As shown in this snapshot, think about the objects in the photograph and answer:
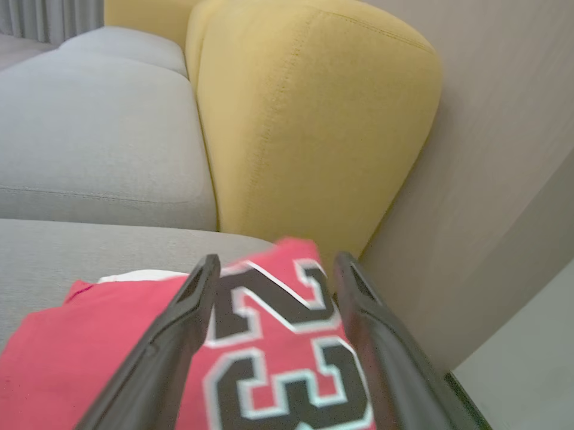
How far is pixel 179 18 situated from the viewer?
2.17 meters

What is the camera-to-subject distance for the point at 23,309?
0.21 meters

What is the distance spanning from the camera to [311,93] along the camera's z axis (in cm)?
40.9

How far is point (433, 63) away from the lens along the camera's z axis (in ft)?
1.50

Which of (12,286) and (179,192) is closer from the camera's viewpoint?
(12,286)

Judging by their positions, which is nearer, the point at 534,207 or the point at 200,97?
the point at 534,207

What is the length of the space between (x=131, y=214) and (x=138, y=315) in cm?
31.1

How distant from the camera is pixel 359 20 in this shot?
40.8cm

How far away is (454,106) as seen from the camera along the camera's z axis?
48.9cm

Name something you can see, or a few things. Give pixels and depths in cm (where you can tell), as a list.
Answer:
- beige wall panel [516, 150]: 40.4 cm
- jersey [101, 334]
- garment [86, 359]: 15.9 cm

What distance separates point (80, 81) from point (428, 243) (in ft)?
3.08

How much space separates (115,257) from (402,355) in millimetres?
312

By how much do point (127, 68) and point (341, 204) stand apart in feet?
3.37

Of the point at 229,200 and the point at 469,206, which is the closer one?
the point at 469,206

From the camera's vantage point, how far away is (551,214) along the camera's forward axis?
1.288ft

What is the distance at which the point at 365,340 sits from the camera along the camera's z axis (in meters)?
0.08

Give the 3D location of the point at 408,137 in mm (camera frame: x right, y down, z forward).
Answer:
(189, -121, 478)

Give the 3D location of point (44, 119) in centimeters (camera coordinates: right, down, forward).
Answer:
(-46.0, -18.3, 54.0)
